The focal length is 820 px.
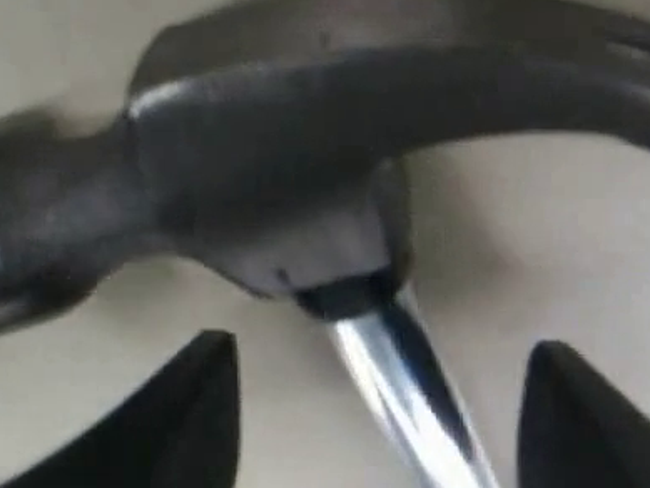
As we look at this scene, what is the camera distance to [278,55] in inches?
3.44

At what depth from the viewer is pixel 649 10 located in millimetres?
94

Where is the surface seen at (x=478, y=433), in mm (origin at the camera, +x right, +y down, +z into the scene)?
(27, 33, 144)

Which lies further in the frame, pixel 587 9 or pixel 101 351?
pixel 101 351

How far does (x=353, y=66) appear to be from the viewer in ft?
0.284

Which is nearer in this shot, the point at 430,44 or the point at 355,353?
the point at 430,44

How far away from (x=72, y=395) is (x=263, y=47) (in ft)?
0.247

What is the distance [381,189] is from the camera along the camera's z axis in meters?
0.097

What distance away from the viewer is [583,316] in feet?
0.413

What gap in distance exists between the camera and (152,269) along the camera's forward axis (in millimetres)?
121

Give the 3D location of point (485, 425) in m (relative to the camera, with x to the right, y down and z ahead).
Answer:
(0.028, 0.031, 0.143)

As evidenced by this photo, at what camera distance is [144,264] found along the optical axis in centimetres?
12.0

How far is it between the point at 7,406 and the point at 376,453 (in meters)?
0.062

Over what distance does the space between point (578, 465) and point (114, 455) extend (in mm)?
50

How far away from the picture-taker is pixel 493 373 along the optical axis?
0.134 m

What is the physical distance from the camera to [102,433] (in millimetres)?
88

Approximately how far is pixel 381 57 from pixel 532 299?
5.3 centimetres

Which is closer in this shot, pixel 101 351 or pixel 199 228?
pixel 199 228

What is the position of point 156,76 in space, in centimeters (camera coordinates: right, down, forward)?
(-1.8, -1.8, 9.0)

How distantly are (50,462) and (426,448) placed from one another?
0.063m
